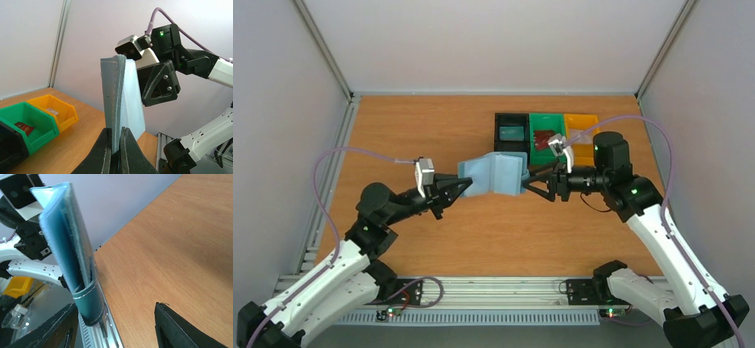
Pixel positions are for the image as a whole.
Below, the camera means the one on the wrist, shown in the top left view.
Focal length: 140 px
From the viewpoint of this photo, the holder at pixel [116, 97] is 9.1 cm away.
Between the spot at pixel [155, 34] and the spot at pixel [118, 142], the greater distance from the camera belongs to the spot at pixel [155, 34].
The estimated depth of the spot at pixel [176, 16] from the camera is 63.1 cm.
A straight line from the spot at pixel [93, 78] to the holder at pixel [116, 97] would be 74.5 cm long.
